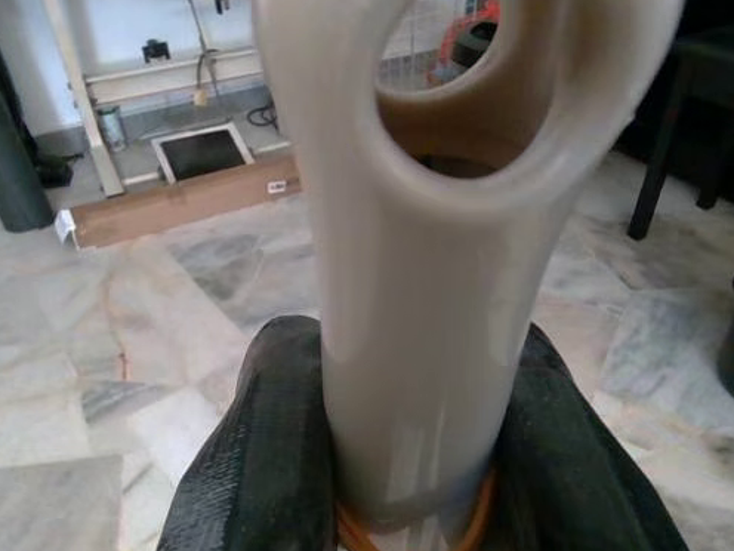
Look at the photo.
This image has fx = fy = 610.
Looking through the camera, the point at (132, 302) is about 1294 mm away.
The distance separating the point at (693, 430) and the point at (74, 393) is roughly 1086 mm.
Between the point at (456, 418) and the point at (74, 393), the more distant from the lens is the point at (74, 393).
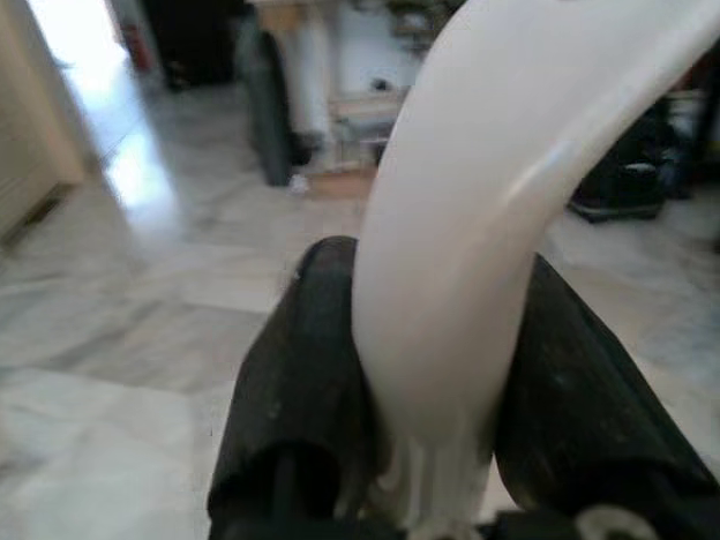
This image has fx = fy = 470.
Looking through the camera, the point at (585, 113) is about 75 mm away.
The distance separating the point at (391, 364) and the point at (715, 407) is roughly 1121 mm.
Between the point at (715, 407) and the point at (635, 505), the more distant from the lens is the point at (715, 407).
